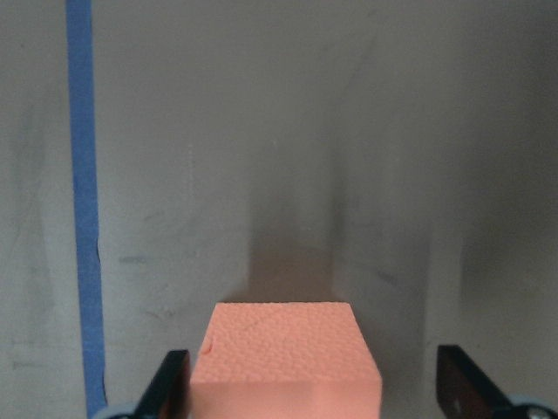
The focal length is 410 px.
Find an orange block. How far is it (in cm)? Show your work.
Location: (275, 360)
Edge pixels: (198, 360), (372, 360)
Size in pixels = 372 - 198 = 174 px
Real size ≈ 5.6 cm
Distance from the camera = focal length · real size / size in pixels = 410 · 5.6 / 174 = 13.2 cm
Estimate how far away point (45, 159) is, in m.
0.169
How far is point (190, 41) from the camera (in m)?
0.160
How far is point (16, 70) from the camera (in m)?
0.162
